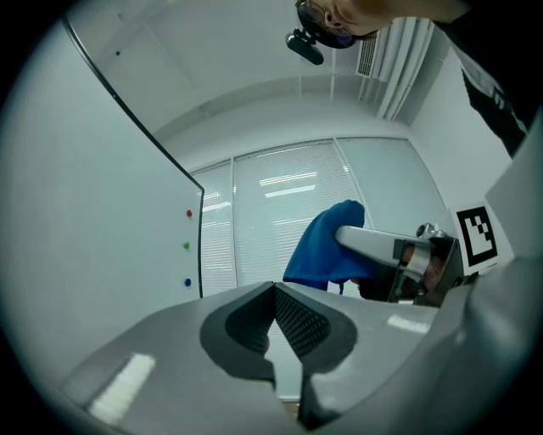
Along the viewing direction, how far away is the surface at <164, 168>? Answer: 33.8 cm
How far off is the surface at <299, 101> from whoever took this picture? Answer: 128.8 cm
State how much farther from the camera the surface at <312, 191> is than the surface at <192, 292>. Answer: 58.2 cm
I need to know: is the surface at <184, 145> nearer the camera than the surface at <337, 176> is? Return a boolean. Answer: False
From the camera, how far is the surface at <265, 105>? Answer: 133.3 cm
